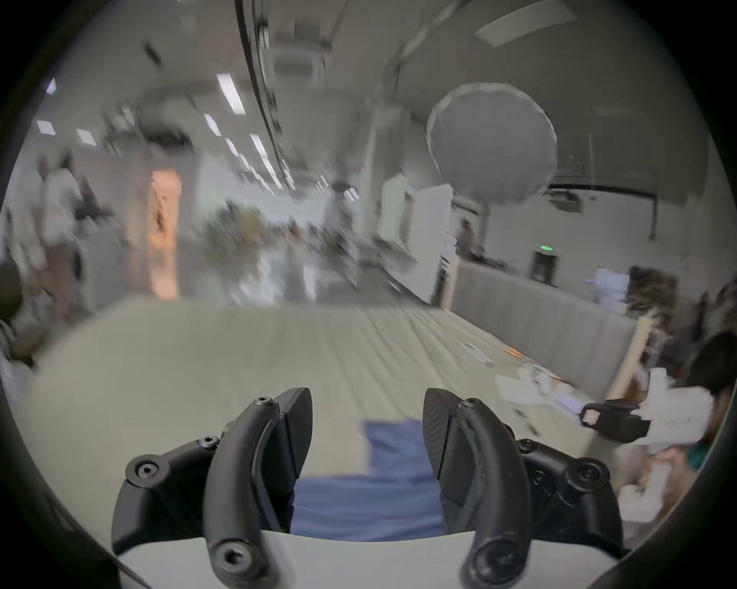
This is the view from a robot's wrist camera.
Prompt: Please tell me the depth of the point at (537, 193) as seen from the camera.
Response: 103.7 centimeters

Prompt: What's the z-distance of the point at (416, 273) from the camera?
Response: 357.1 centimeters

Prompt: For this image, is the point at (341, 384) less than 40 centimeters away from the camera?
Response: no

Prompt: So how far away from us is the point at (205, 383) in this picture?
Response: 43.0 centimeters

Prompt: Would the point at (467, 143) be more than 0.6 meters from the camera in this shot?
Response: yes

